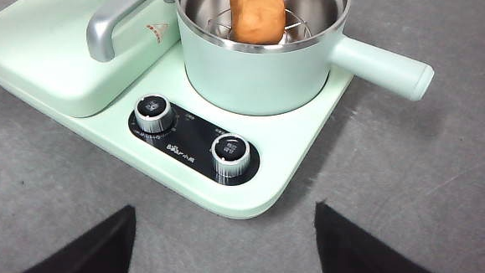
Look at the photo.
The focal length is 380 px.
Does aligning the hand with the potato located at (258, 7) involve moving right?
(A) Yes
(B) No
A
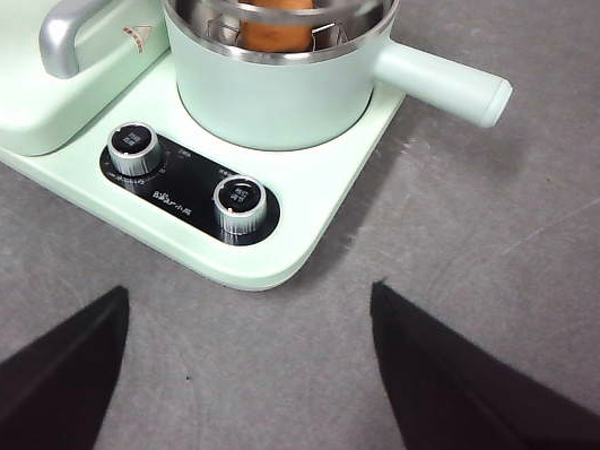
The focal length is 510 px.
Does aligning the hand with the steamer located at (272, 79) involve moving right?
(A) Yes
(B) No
A
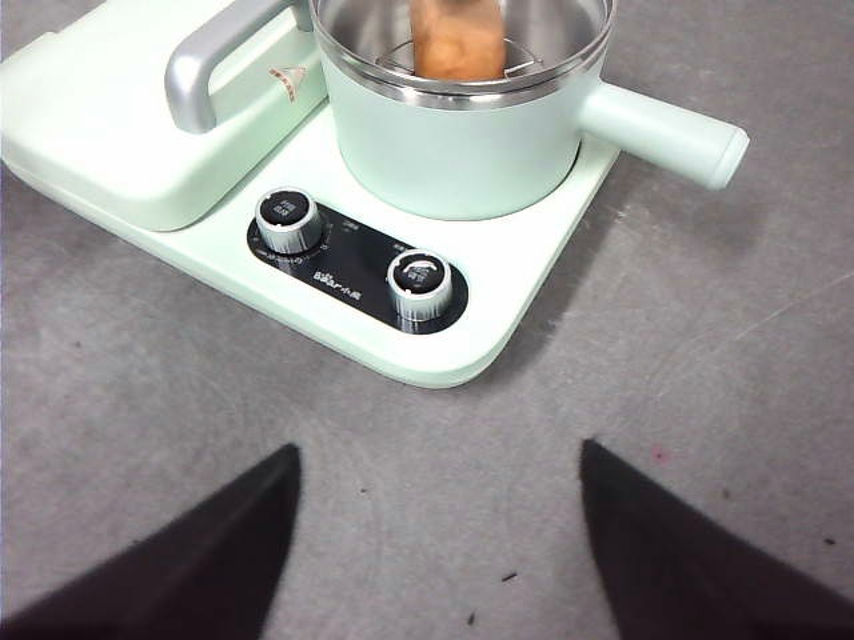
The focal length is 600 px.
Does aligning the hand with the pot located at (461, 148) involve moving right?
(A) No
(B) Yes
B
